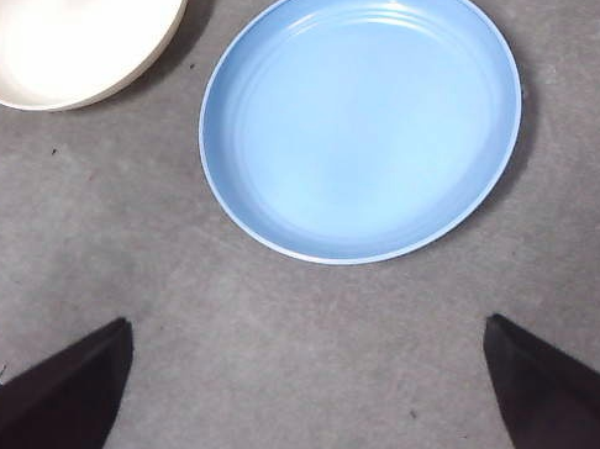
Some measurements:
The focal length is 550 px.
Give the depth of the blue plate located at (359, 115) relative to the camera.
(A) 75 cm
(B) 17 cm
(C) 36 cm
C
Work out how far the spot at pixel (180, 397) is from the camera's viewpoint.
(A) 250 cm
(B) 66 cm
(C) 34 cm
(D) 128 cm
C
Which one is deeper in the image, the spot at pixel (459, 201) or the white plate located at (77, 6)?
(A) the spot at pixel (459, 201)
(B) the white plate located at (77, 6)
B
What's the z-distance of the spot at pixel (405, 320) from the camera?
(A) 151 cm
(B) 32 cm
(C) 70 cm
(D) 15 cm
B
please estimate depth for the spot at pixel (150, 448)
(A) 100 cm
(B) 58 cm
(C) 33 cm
C
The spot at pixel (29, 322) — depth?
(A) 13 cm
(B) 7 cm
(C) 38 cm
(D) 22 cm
C
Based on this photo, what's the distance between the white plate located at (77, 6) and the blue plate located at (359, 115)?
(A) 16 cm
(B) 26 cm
B
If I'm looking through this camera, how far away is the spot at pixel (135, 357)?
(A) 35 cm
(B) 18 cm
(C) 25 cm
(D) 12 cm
A
